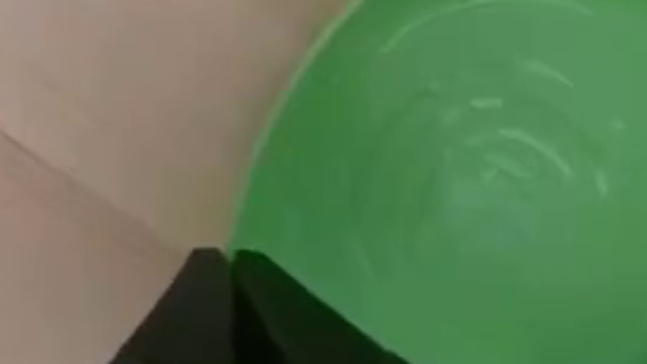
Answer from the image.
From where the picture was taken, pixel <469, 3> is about 146 millimeters away.
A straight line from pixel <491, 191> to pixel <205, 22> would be 64 millimeters long.
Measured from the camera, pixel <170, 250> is 151 millimeters away.
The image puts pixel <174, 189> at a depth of 149 millimeters.
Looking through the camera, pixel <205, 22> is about 143 millimeters away.
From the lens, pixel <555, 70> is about 153 millimeters away.
